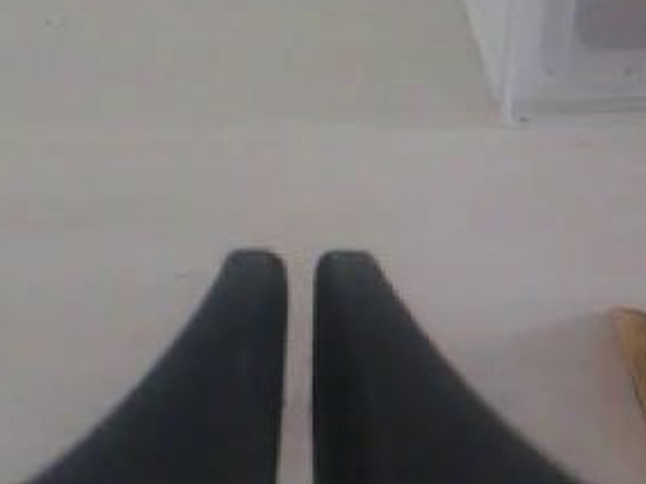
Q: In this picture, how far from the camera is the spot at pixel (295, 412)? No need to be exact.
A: The camera is separated from the spot at pixel (295, 412) by 116 mm.
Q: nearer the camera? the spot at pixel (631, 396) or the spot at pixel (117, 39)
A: Depth-wise, of the spot at pixel (631, 396) and the spot at pixel (117, 39), the nearer is the spot at pixel (631, 396).
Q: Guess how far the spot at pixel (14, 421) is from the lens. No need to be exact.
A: The spot at pixel (14, 421) has a depth from the camera of 361 mm.
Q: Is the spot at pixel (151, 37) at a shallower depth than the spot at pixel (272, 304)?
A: No.
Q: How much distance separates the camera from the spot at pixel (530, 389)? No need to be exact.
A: The z-distance from the camera to the spot at pixel (530, 389) is 370 mm.
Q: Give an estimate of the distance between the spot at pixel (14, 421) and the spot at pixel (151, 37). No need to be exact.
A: Measured in 3D, the distance from the spot at pixel (14, 421) to the spot at pixel (151, 37) is 229 mm.
